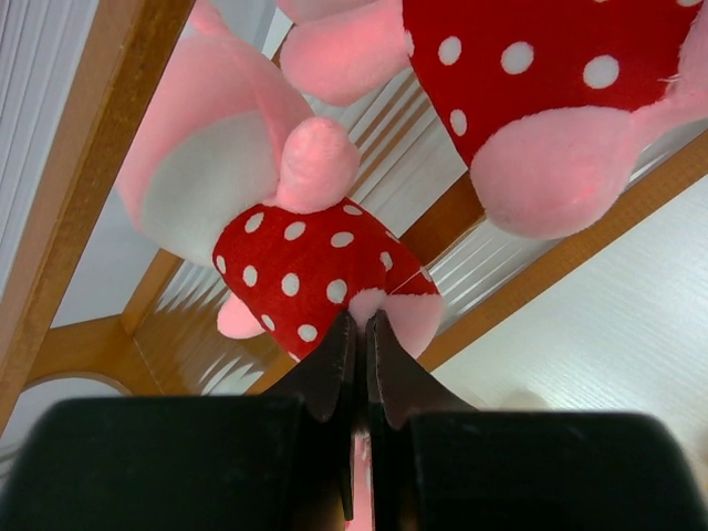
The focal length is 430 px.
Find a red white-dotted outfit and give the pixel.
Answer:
[297,266]

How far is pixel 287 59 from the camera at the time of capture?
13.7 centimetres

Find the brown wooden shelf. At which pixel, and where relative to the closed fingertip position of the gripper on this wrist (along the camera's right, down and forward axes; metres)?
(76, 210), offset (-0.070, -0.033, -0.045)

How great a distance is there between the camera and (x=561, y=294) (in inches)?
12.30

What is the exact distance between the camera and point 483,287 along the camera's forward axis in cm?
33.6

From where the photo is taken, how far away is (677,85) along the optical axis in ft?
0.32

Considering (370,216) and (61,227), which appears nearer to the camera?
(61,227)

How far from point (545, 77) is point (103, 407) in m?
0.11

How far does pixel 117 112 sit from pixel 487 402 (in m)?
0.34

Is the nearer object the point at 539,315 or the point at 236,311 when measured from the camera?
the point at 236,311

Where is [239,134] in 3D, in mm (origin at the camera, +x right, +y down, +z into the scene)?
(-43, -47, 153)

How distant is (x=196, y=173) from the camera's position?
157 millimetres

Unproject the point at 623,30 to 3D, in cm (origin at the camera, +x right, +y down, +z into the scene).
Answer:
(5.9, -5.3, 9.6)

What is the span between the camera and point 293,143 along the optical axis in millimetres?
144

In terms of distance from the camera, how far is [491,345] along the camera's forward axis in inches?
13.66

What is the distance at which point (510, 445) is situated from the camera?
0.03 m

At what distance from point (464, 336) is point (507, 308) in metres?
0.04

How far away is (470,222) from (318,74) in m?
0.09

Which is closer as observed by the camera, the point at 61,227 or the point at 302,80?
the point at 61,227
